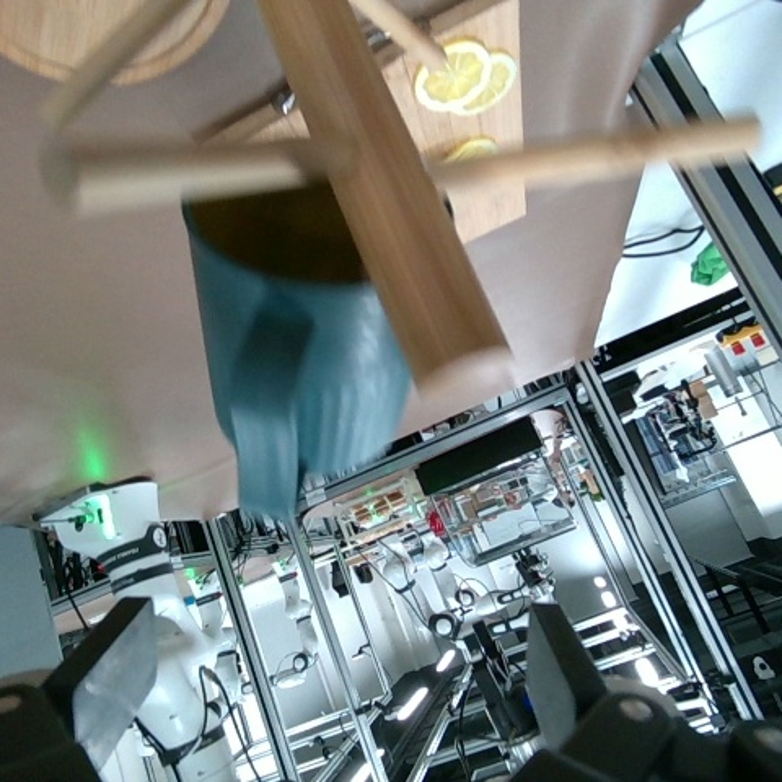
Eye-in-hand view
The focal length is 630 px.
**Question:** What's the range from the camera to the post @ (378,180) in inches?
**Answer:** 6.0 inches

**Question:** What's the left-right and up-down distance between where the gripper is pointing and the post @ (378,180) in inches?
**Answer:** right: 0.4 inches and up: 4.5 inches

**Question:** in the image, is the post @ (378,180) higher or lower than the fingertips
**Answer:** higher

